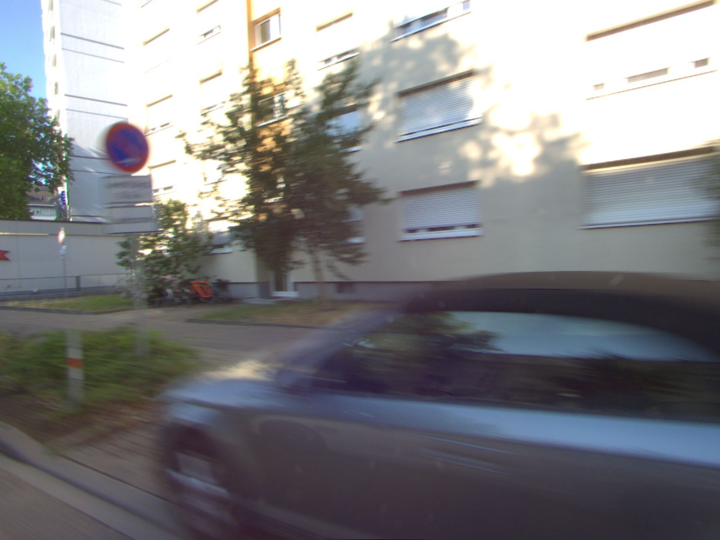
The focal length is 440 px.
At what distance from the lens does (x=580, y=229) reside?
989cm

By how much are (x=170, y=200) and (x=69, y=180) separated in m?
34.9

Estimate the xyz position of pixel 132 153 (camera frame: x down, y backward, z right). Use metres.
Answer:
(-1.31, -5.29, -2.66)

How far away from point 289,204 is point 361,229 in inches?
167

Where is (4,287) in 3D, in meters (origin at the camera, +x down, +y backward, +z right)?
(0.98, -26.29, -20.49)

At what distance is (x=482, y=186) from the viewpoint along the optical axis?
11.3 m

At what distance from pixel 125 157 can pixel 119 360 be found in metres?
2.34

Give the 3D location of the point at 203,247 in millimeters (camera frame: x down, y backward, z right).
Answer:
(-854, -17766, -6197)

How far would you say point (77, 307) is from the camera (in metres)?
16.2

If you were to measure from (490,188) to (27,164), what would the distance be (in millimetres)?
39811

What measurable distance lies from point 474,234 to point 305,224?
435cm

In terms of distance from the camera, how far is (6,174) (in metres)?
34.7

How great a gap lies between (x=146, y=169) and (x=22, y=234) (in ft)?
91.1

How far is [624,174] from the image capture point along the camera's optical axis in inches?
376

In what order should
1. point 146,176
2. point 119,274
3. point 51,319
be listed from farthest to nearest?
point 119,274, point 51,319, point 146,176

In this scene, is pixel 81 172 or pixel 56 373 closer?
pixel 56 373

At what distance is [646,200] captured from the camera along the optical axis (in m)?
9.26

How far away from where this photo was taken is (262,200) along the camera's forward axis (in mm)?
11957

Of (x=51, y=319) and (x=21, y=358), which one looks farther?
(x=51, y=319)

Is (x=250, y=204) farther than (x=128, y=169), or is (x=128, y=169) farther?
(x=250, y=204)

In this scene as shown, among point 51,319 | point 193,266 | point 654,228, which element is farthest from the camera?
point 193,266

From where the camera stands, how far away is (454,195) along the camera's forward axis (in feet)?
39.4

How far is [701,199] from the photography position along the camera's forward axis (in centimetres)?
869
